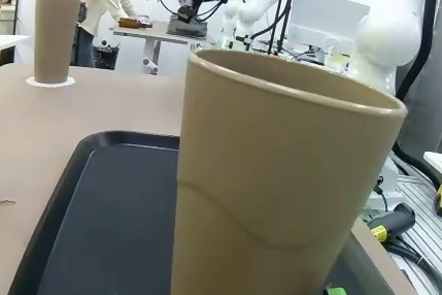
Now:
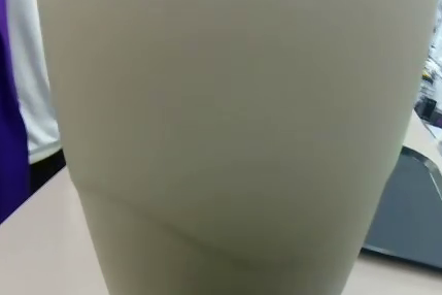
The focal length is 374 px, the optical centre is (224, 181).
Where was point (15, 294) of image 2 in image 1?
out of view
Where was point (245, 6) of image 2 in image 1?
out of view
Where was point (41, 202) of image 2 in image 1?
out of view
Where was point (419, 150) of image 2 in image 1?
hidden
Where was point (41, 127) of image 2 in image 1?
out of view
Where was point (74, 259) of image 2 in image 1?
out of view
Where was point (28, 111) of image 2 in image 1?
out of view
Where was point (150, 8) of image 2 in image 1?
out of view
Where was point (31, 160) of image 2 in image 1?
out of view
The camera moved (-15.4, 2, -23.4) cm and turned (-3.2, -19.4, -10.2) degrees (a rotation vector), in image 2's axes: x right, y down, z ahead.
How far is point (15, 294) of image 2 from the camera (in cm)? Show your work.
In image 1: out of view, so can't triangulate
Estimated depth ≈ 27.7 cm
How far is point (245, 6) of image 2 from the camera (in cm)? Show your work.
In image 1: out of view, so can't triangulate
Estimated depth ≈ 5.0 cm
